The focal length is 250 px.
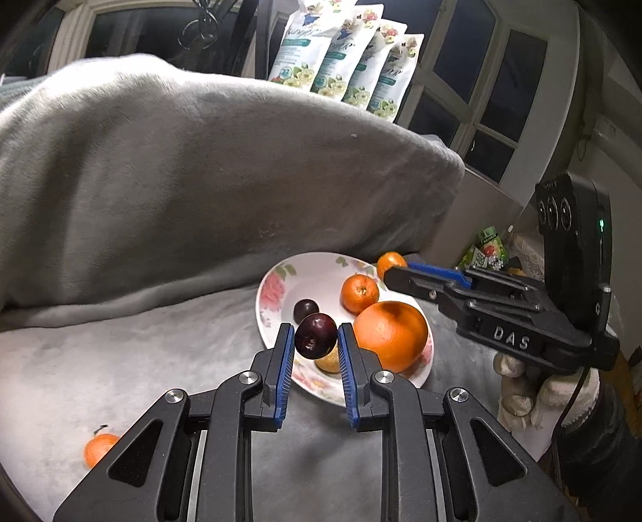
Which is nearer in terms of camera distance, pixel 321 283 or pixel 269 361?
pixel 269 361

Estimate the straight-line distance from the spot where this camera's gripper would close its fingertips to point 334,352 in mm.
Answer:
65

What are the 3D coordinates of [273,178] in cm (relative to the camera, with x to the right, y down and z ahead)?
(-3.5, -7.2, 19.1)

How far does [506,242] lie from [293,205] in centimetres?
110.2

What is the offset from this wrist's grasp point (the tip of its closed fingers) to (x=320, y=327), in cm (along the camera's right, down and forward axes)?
(0.2, -0.6, -1.6)

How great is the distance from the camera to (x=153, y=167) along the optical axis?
0.125 metres

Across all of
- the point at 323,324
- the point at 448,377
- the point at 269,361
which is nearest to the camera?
the point at 269,361

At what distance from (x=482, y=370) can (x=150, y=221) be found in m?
0.383

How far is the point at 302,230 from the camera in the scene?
25.8 cm

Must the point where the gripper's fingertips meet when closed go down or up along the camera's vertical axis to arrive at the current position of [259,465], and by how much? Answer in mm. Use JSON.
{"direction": "down", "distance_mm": 100}

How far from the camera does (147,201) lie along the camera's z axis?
0.136 m

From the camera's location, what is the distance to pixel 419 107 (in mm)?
1125

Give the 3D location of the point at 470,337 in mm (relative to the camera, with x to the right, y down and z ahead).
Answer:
(79, 36, 105)

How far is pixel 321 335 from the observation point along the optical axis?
114 millimetres

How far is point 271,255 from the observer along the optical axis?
260mm

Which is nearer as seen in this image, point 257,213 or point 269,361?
point 269,361

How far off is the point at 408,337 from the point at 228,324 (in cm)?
15.4

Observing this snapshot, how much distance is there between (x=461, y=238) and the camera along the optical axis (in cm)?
56.3

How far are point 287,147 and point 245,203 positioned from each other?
0.057 m

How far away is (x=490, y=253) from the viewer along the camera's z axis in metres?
0.586

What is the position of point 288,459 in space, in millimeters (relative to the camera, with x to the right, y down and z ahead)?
(-20, 135, 133)

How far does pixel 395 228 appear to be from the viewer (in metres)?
0.338

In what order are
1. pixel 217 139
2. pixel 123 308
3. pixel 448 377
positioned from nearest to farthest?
pixel 217 139 → pixel 123 308 → pixel 448 377

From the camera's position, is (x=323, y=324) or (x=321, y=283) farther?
(x=321, y=283)

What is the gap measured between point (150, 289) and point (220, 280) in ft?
0.239

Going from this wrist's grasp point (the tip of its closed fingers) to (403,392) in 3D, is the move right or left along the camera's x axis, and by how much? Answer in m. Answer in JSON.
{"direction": "right", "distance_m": 0.028}

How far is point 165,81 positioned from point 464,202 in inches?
20.93
